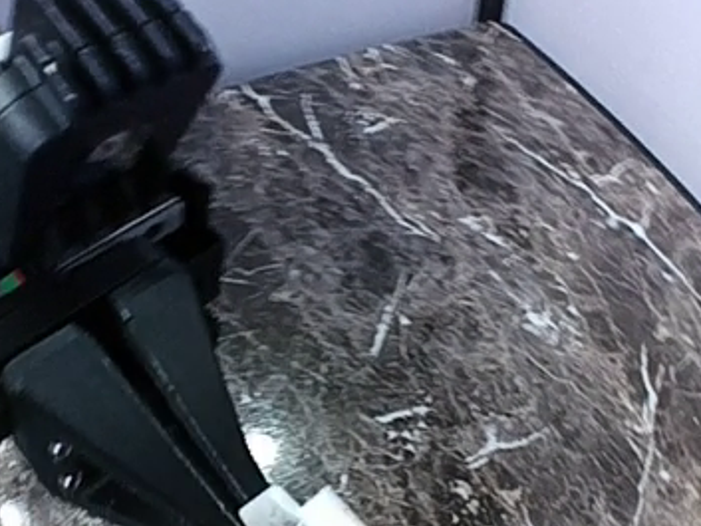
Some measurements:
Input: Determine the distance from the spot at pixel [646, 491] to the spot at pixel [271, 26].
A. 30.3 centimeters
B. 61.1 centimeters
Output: B. 61.1 centimeters
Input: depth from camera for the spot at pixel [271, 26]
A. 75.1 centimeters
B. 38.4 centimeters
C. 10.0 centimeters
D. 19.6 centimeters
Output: A. 75.1 centimeters
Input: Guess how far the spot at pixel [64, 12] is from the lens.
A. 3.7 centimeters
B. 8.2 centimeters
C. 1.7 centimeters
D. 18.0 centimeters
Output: B. 8.2 centimeters
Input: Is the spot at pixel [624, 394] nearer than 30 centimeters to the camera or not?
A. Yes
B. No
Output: B. No
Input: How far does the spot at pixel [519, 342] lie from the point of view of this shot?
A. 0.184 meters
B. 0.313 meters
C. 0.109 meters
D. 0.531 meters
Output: D. 0.531 meters
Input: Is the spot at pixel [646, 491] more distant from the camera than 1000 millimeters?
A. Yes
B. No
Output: B. No
